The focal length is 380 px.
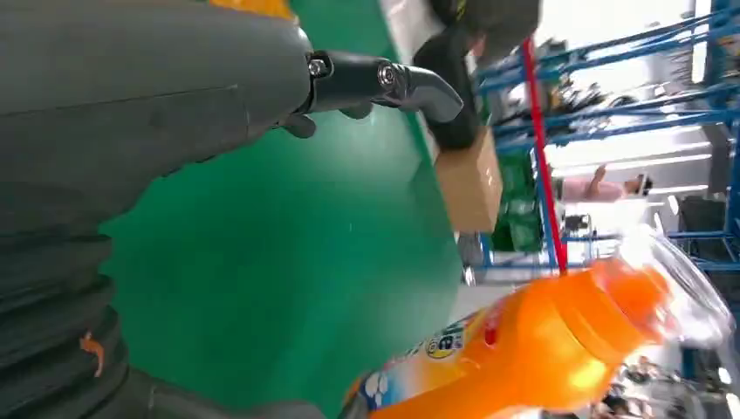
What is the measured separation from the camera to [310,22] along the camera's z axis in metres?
0.549

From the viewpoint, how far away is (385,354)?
671mm

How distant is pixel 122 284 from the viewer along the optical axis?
0.299 metres

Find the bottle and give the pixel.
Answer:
(541, 350)
